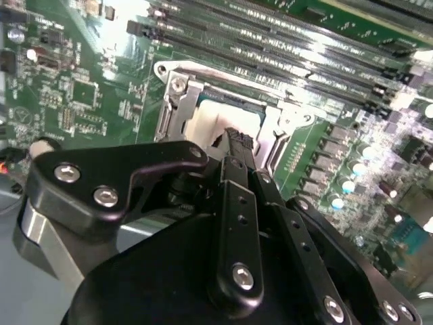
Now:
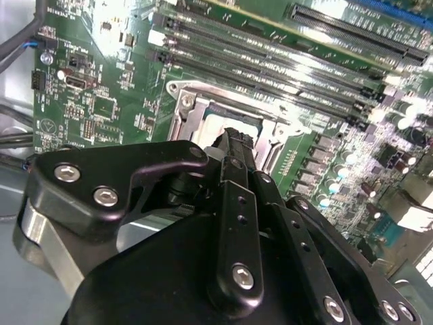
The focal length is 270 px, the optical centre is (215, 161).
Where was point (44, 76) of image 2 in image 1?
[14, 56]
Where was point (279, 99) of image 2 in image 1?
[284, 82]
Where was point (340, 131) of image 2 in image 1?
[356, 120]
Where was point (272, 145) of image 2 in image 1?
[277, 136]
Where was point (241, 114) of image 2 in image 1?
[240, 100]
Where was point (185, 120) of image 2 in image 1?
[176, 107]
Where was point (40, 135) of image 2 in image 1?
[14, 126]
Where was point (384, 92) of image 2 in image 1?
[411, 72]
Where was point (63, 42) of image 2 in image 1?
[34, 17]
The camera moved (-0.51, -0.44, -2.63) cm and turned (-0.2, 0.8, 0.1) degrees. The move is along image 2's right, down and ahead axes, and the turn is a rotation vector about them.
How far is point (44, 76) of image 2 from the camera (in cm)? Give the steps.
In image 1: (14, 56)
Lens distortion: small
Without the rotation = (14, 56) rotated by (0.2, -0.8, -0.1) degrees = (8, 54)
Parallax in x = 8 - 44 = -36 px
Pixels from centre = 8 - 215 = -207 px
Depth = (focal length * move right - pixels from centre * move ahead) / parallax = (270 * (-0.51) - (-207) * (-2.63)) / (-36) = (-137.7 - 544.41) / (-36) = -682.11 / (-36) = 18.9 cm
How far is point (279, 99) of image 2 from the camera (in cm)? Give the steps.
In image 1: (284, 82)
Lens distortion: small
Without the rotation = (284, 82) rotated by (0.2, -0.8, -0.1) degrees = (280, 81)
Parallax in y = 81 - 99 = -18 px
Pixels from centre = 81 - 161 = -80 px
Depth = (focal length * move down - pixels from centre * move ahead) / parallax = (270 * (-0.44) - (-80) * (-2.63)) / (-18) = (-118.8 - 210.4) / (-18) = -329.2 / (-18) = 18.3 cm
